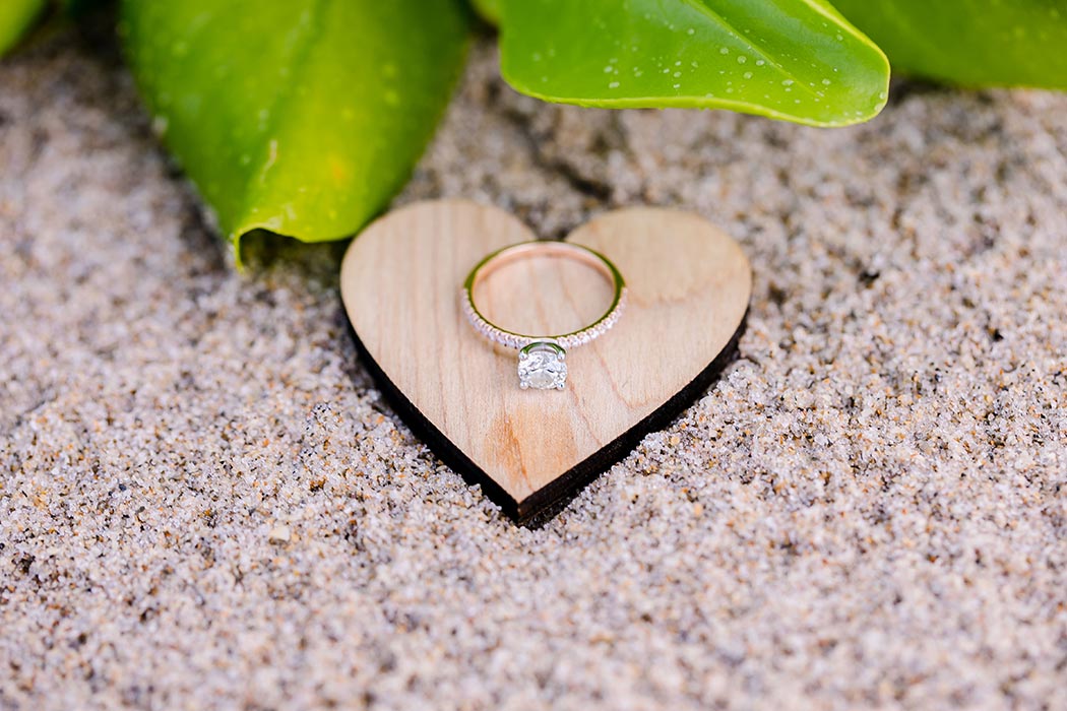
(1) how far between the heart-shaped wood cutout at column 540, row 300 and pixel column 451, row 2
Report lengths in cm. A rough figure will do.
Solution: 6 centimetres.
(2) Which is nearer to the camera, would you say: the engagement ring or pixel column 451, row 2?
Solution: The engagement ring.
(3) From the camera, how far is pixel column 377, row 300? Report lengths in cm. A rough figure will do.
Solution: 20 centimetres.
